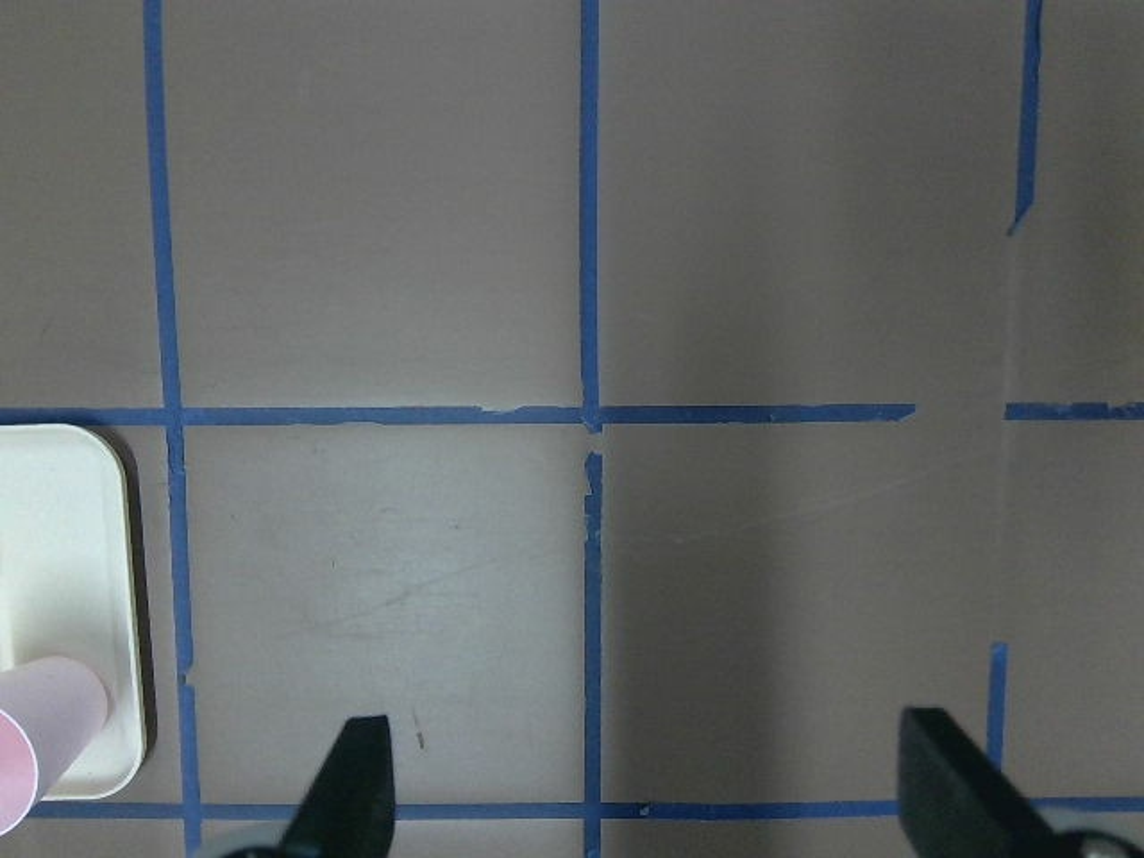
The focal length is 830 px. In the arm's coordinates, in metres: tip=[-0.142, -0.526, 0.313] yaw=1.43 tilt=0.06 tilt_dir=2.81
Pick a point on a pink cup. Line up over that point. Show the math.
Pink cup: pixel (54, 701)
Spot straight below the gripper: (597, 501)
Error right in the picture ≈ -0.292 m
Error up in the picture ≈ -0.096 m
Picture right, in the arm's axes = (cos(yaw), sin(yaw)) = (cos(1.43), sin(1.43)) = (0.140, 0.990)
Picture up, in the arm's axes = (-sin(yaw), cos(yaw)) = (-0.990, 0.140)
Move = error right · picture right + error up · picture up = -0.292 · (0.140, 0.990) + (-0.096) · (-0.990, 0.140) = (0.054, -0.303) m
Goal = tip + move = (-0.142, -0.526) + (0.054, -0.303) = (-0.088, -0.829) m
Length of the move = √(0.054² + (-0.303)²) = 0.308 m
Lined up before the move (within 0.02 m)? 0.308 ≥ 0.02, so no
